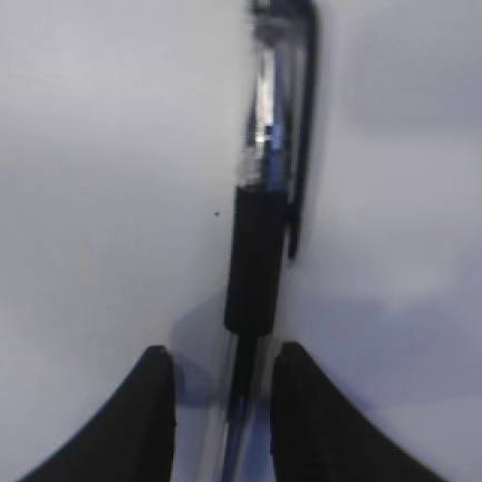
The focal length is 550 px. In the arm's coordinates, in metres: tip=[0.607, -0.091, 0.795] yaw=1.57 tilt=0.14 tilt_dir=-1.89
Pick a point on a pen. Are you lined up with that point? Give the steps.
Pen: pixel (278, 136)
Spot straight below the gripper: (220, 352)
Offset right in the picture ≈ 0.011 m
Offset up in the picture ≈ 0.049 m
Picture right, in the arm's axes = (cos(yaw), sin(yaw)) = (cos(1.57), sin(1.57)) = (0.001, 1.000)
Picture up, in the arm's axes = (-sin(yaw), cos(yaw)) = (-1.000, 0.001)
Move = offset right * picture right + offset up * picture up = 0.011 * (0.001, 1.000) + 0.049 * (-1.000, 0.001) = (-0.049, 0.011) m
New position = tip + move = (0.607, -0.091) + (-0.049, 0.011) = (0.558, -0.080) m
Distance to move = sqrt((-0.049)^2 + 0.011^2) = 0.050 m
Lined up (within 0.02 m)? 0.050 >= 0.02, so no
